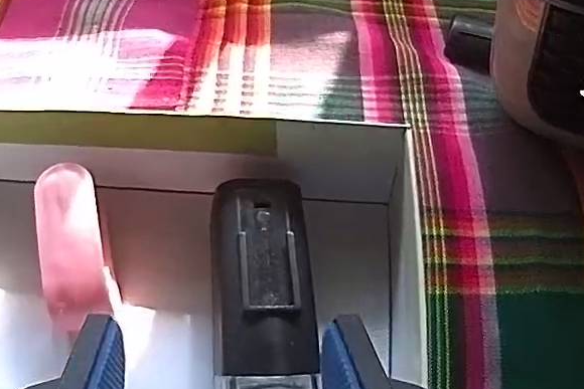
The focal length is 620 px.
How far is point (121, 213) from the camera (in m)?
0.198
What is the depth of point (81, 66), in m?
0.251
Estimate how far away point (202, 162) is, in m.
0.189
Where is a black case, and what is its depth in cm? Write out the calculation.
Pixel: (263, 298)
Edges: (213, 301), (312, 297)
Size in the image = sqrt((312 - 213)^2 + (301 - 297)^2) = 99 px
Physical size: about 2.5 cm
Distance from the camera = focal length * physical size / size in the image = 620 * 2.5 / 99 = 15.7 cm
